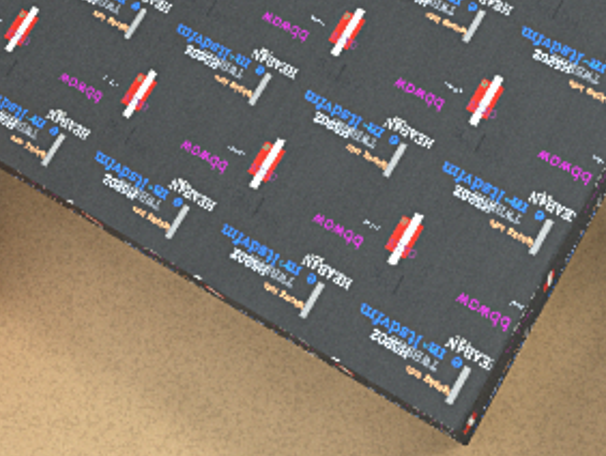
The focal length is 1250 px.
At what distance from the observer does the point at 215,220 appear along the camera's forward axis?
0.394 metres

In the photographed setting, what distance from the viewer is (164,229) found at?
396 millimetres

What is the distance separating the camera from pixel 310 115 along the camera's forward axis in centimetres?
39.7

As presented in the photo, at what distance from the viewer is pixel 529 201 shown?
1.241ft

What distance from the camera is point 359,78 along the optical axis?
0.397 meters

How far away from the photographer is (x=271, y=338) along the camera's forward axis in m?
0.438

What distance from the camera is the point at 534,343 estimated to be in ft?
1.443

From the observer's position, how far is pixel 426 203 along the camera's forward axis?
383mm

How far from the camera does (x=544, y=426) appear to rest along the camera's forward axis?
1.390ft
